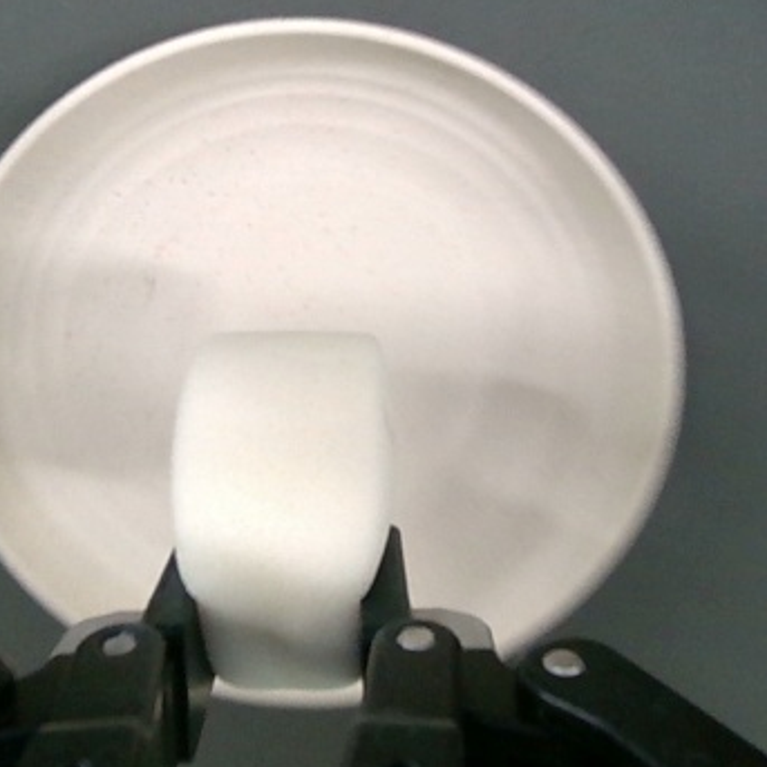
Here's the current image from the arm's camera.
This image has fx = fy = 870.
the off-white bun at x=280, y=490 max extent	2 inches
the plate at x=519, y=256/the off-white bun at x=280, y=490 farther from lens	the plate
